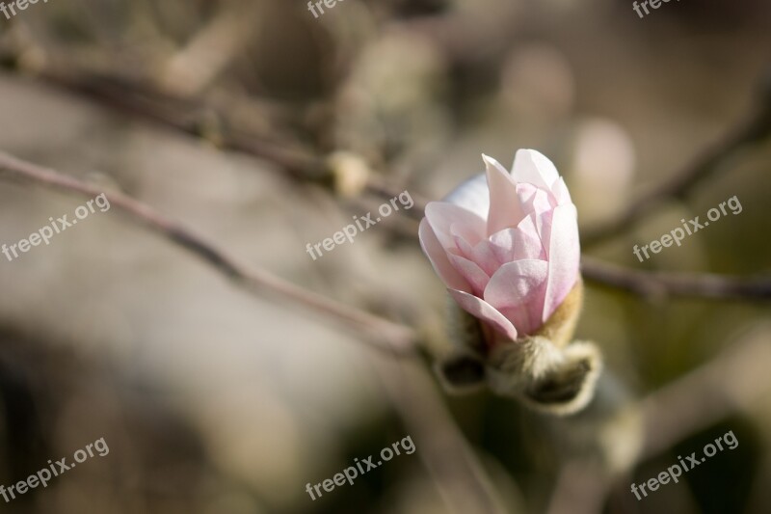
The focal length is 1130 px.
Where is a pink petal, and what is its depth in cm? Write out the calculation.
Position in the image: (562, 257)
Endpoints: (547, 318), (569, 203)
Span in the image = sqrt((569 - 547)^2 + (318 - 203)^2) = 117 px
Physical span: about 2.1 cm
Depth = focal length * physical span / span in the image = 1130 * 2.1 / 117 = 20.3 cm
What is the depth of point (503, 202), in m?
0.210
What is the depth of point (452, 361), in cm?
23.2
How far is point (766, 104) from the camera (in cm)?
30.5
